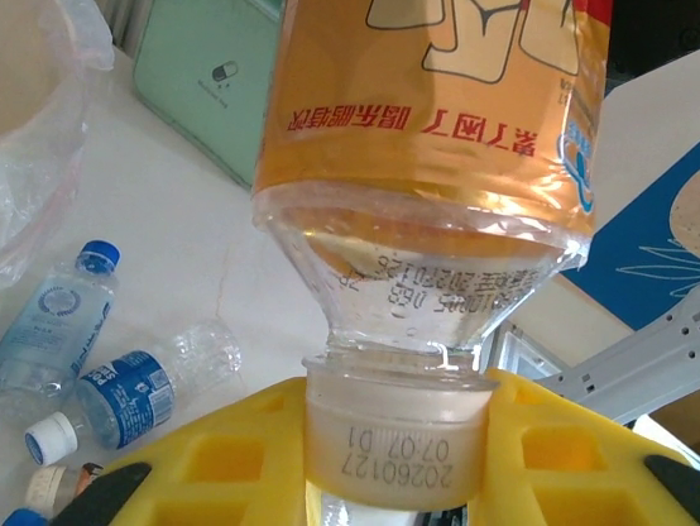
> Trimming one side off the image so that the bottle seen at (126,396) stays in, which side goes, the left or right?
right
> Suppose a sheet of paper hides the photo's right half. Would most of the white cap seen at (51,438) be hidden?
no
